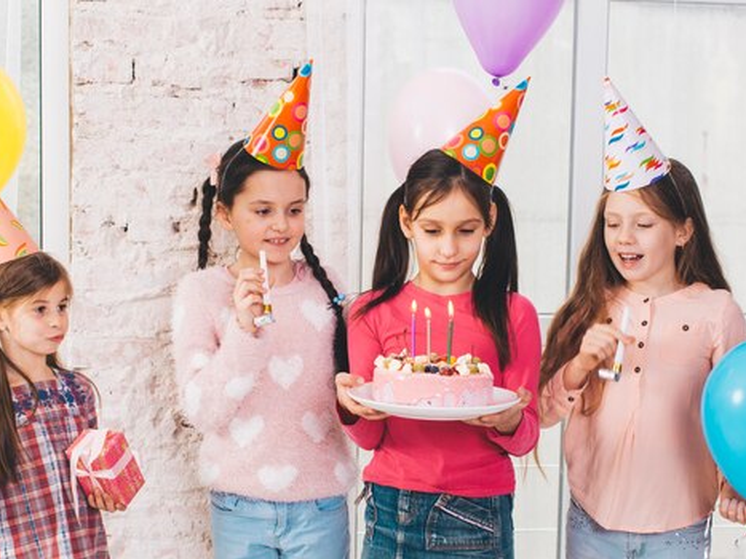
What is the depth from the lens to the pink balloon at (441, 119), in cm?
182.6
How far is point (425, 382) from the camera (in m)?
1.581
